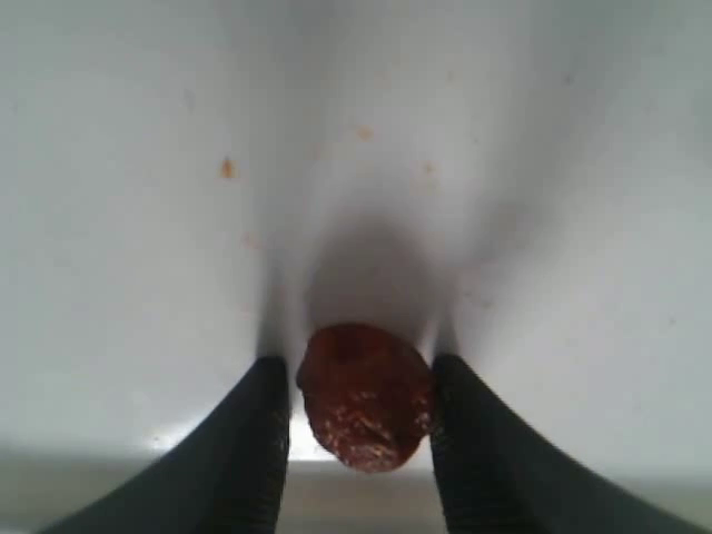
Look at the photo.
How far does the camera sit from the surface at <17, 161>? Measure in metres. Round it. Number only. 0.10
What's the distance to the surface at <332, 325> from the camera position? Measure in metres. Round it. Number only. 0.12
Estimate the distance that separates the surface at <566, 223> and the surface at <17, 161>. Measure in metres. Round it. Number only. 0.11
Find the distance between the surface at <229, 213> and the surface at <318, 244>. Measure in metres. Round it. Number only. 0.02
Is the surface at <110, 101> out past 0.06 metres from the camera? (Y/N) Y
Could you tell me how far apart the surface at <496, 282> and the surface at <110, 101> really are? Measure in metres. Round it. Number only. 0.08
